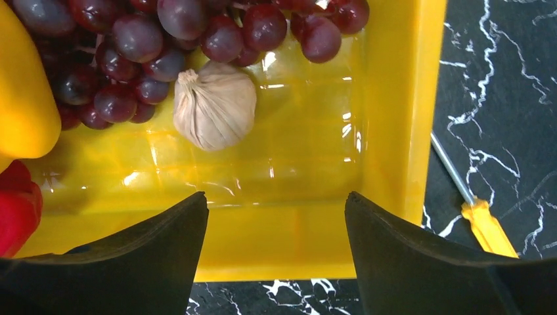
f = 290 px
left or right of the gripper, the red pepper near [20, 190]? Left
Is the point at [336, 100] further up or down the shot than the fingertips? Up
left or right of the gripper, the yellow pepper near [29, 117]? Left
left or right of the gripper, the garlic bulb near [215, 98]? Left
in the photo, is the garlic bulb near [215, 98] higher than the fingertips Yes
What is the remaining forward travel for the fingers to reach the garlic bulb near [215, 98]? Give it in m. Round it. 0.03 metres
